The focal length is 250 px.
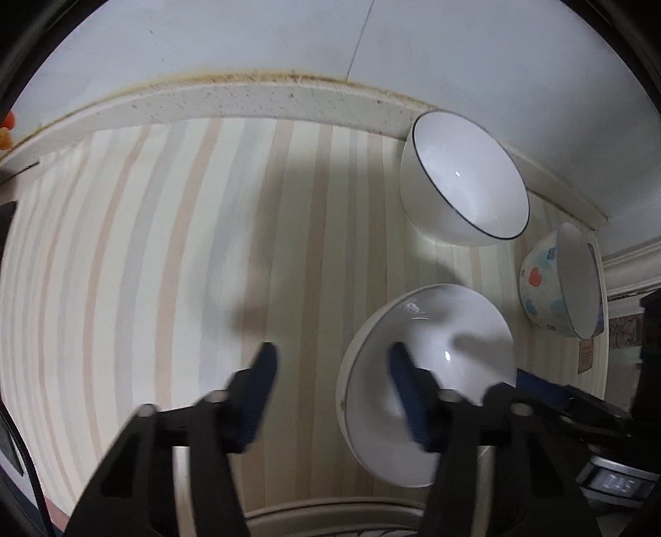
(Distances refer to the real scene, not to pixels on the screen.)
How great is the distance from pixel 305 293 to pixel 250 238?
57 millimetres

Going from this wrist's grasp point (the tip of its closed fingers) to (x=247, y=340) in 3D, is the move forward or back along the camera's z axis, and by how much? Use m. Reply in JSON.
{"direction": "forward", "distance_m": 0.031}

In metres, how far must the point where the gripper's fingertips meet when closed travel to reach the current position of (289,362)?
0.049

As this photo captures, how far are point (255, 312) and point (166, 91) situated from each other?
0.235 meters

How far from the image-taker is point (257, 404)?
8.1 centimetres

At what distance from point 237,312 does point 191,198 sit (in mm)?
100

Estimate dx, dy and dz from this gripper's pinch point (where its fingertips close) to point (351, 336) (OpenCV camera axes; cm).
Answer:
(1.4, 0.5, 4.6)

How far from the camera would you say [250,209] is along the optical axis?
0.181 metres

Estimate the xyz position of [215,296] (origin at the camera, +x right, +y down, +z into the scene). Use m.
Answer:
(-0.081, 0.012, 0.163)

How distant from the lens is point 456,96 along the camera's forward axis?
18.1cm

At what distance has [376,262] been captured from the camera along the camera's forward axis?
7.62 inches

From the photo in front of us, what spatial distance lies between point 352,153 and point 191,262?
0.541 feet

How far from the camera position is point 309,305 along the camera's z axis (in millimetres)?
176

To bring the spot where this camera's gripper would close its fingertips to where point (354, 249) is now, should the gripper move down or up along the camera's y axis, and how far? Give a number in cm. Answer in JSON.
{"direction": "up", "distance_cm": 5.7}

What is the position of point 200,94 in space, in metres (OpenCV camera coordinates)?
(-0.126, -0.177, 0.171)

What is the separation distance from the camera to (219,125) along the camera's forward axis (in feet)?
0.627

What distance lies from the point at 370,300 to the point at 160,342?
0.517 ft

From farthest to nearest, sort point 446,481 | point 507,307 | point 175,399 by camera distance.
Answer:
point 507,307, point 175,399, point 446,481

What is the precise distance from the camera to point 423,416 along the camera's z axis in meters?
0.070

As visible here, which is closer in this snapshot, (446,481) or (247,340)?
(446,481)

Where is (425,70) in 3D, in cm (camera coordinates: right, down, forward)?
(8.3, -18.8, 15.9)

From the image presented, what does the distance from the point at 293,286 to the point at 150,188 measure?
15.3cm

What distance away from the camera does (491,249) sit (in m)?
0.224

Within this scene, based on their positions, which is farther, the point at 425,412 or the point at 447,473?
the point at 425,412

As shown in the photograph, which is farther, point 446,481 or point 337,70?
point 337,70

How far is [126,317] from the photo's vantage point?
0.471ft

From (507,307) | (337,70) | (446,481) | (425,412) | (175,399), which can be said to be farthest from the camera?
(507,307)
